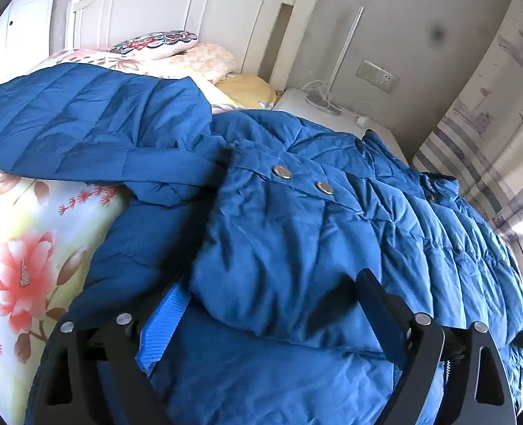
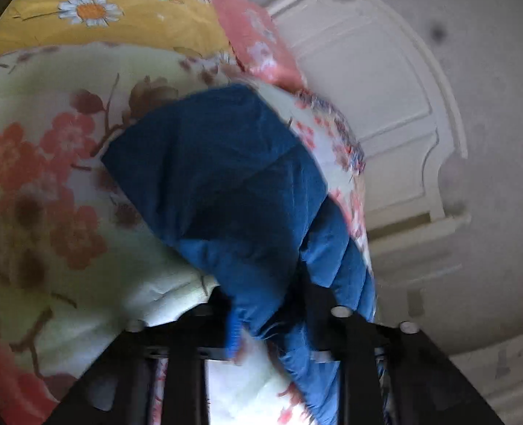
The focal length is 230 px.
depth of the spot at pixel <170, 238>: 0.094 m.
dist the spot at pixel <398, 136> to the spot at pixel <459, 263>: 0.656 m.
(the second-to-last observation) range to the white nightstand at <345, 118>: 0.764 m.
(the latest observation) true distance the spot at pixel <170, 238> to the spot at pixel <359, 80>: 1.005 m.
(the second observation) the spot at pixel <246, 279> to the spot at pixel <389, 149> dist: 0.937 m.
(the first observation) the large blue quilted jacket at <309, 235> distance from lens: 0.118 m.
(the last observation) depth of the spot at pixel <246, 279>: 0.092 m.
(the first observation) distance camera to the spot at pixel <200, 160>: 0.170 m.
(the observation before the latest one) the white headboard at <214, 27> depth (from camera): 0.662 m.
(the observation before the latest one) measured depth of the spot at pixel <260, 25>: 0.649 m.
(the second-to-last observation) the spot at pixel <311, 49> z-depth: 0.705 m.
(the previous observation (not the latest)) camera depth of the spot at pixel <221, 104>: 0.288 m.
